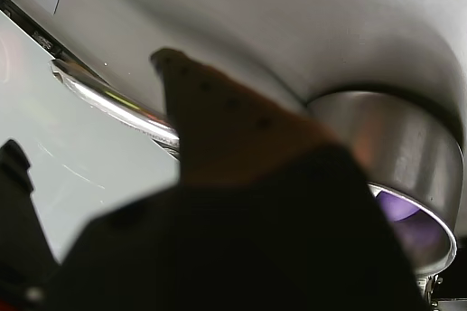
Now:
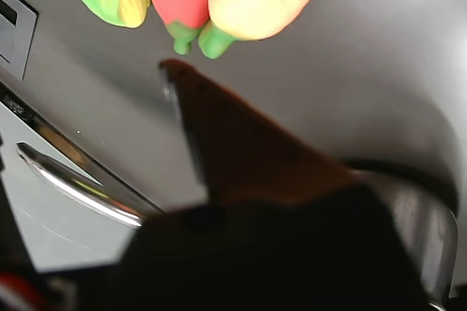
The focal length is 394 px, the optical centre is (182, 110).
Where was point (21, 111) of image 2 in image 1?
[49, 46]
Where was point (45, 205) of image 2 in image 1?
[69, 136]
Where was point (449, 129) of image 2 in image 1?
[452, 56]
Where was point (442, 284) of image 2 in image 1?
[450, 208]
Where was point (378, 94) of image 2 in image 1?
[387, 17]
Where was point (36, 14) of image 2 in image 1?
out of view
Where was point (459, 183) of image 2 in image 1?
[464, 115]
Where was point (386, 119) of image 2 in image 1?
[395, 43]
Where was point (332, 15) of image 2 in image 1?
out of view
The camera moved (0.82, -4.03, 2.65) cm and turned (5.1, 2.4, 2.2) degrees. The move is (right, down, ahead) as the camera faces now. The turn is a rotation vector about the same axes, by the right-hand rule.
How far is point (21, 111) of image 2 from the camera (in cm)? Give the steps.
Same point in image 1: (49, 46)
Lens distortion: too large to triangulate
Depth by eye ≈ 52.7 cm
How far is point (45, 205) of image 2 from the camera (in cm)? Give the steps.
Same point in image 1: (69, 136)
Lens distortion: too large to triangulate
Depth by eye ≈ 50.6 cm
